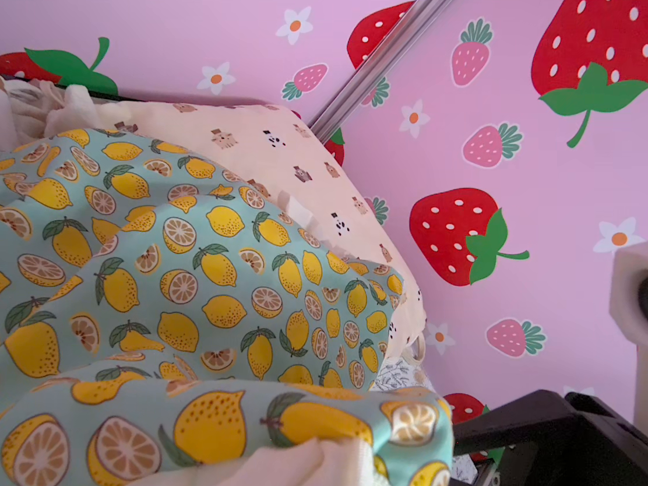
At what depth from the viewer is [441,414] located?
9.2 centimetres

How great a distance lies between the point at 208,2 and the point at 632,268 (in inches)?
21.65

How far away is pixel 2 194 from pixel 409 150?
25.11 inches

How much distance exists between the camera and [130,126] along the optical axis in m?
0.44

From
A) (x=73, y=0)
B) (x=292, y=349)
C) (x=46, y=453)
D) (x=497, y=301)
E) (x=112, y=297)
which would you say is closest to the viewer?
(x=46, y=453)

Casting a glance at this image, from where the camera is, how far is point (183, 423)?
0.09 m

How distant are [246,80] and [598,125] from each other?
1.782ft

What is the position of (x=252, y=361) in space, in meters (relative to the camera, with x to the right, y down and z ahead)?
(-0.045, 0.072, 0.248)

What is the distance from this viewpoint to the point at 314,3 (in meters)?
0.59

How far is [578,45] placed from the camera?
0.57 m

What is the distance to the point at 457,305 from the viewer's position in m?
0.71

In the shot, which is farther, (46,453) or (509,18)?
(509,18)

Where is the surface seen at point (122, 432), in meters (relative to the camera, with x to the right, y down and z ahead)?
(-0.050, 0.045, 0.097)

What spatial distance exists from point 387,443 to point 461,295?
670 mm

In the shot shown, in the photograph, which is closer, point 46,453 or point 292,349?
point 46,453

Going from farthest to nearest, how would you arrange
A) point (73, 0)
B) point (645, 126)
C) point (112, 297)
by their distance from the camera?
point (645, 126) → point (73, 0) → point (112, 297)

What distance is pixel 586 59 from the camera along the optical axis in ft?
1.85

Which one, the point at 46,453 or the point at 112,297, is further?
the point at 112,297

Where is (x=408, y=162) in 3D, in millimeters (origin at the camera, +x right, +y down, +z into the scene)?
(165, -141, 752)

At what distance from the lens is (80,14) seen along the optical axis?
1.528 ft

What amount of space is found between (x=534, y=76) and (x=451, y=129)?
0.474 ft

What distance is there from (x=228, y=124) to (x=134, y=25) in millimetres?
154

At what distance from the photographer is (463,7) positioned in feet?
2.19
